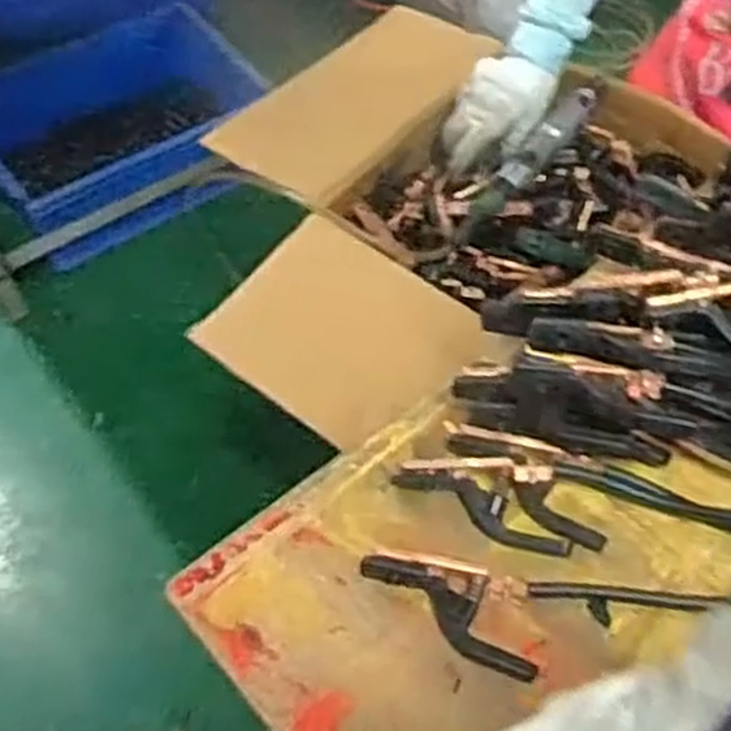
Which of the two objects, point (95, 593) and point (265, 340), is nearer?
point (265, 340)

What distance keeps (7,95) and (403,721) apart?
1715 millimetres

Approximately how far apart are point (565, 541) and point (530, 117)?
0.594 m

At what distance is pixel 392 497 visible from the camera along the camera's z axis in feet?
2.156

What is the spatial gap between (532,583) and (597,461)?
90 millimetres

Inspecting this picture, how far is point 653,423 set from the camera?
605 mm

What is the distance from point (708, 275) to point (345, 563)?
12.24 inches

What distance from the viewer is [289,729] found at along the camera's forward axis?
1.895 feet

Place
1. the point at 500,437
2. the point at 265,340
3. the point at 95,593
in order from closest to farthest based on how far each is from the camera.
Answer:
the point at 500,437
the point at 265,340
the point at 95,593

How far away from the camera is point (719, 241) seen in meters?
0.716

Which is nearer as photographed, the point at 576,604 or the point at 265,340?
the point at 576,604

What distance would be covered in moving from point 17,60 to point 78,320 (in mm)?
566

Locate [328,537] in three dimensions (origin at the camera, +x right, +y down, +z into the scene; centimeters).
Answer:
(-2.1, 10.9, 64.3)

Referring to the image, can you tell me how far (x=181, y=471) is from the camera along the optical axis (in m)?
1.639

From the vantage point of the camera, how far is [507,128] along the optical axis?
107.1 cm

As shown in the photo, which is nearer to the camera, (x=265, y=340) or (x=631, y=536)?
(x=631, y=536)

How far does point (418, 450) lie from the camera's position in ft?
2.236

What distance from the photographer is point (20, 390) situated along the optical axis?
1.799 metres

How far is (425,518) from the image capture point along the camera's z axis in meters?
0.647

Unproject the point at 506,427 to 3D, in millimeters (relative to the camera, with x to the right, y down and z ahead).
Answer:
(92, 40, 633)

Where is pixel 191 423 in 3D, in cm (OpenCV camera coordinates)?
(-26.9, 9.0, 164.0)

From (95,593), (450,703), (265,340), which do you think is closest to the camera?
(450,703)

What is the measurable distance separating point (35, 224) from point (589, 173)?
1.035 meters
